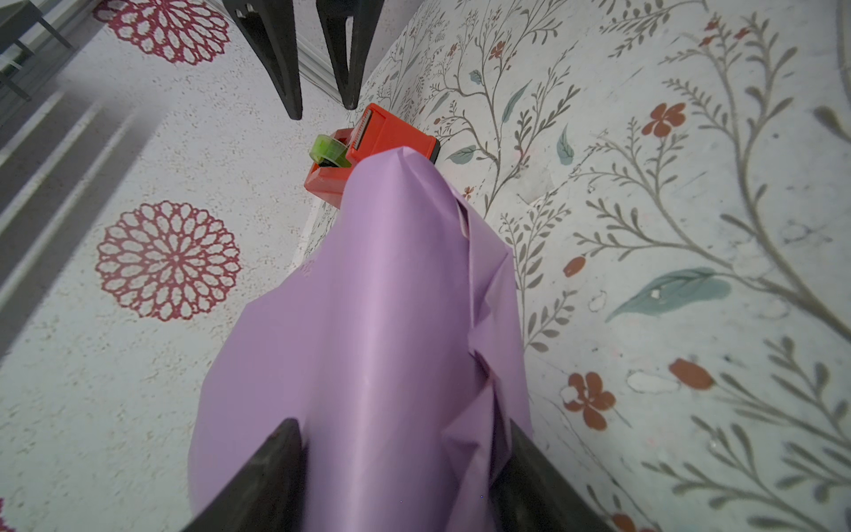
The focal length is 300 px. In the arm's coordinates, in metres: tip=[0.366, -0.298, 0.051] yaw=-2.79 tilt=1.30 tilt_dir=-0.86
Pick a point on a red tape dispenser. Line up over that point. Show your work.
Red tape dispenser: pixel (382, 131)
Where the gripper would land: (405, 431)
Offset right in the picture ≈ -0.024 m
Offset up in the picture ≈ 0.195 m
Picture right, in the arm's axes = (cos(yaw), sin(yaw)) = (cos(-2.79), sin(-2.79)) = (-0.939, -0.344)
Picture up, in the arm's axes = (-sin(yaw), cos(yaw)) = (0.344, -0.939)
Move = offset right × picture right + offset up × picture up = -0.024 × (-0.939, -0.344) + 0.195 × (0.344, -0.939) = (0.090, -0.175) m
Target = tip + move = (0.366, -0.298) + (0.090, -0.175) = (0.456, -0.473) m
Distance to move = √(0.090² + (-0.175)²) = 0.197 m
Lined up before the move (within 0.02 m)? 0.197 ≥ 0.02, so no
